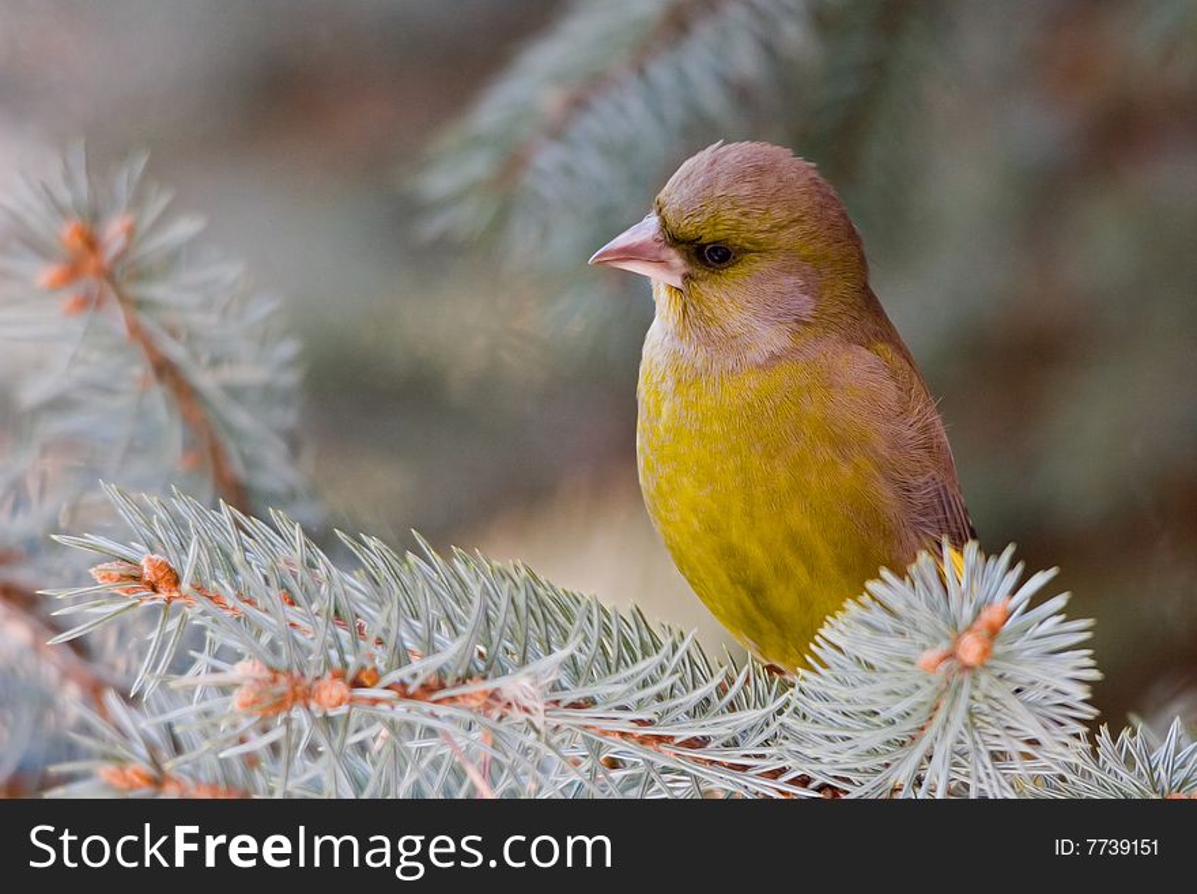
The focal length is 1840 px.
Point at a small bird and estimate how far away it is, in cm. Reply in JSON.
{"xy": [778, 400], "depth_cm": 34.6}
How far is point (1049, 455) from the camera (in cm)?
43.0
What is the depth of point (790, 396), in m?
0.347
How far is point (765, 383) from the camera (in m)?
0.350
